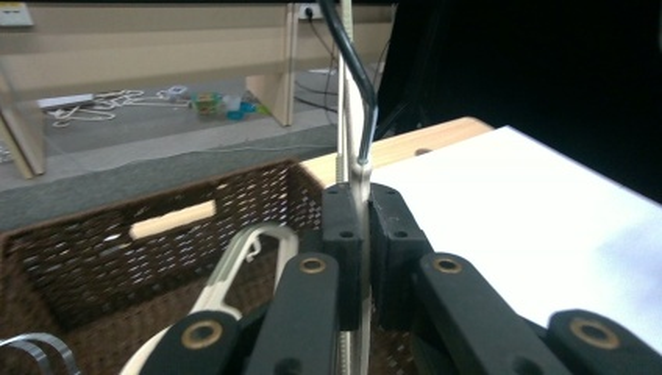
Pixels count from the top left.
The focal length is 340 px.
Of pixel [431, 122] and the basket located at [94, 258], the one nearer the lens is the basket located at [94, 258].
